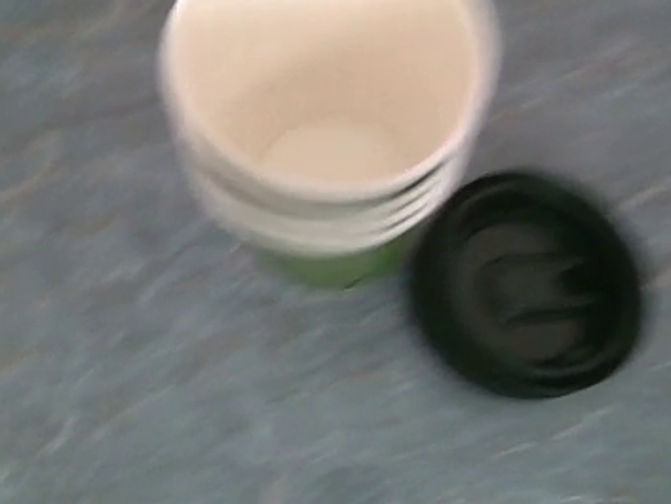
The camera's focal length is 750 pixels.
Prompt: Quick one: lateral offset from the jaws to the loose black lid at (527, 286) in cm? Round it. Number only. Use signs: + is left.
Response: -8

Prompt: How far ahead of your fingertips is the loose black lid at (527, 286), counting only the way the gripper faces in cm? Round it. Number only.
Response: 19

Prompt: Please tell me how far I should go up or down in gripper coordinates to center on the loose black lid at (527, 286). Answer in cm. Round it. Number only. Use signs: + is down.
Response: 11

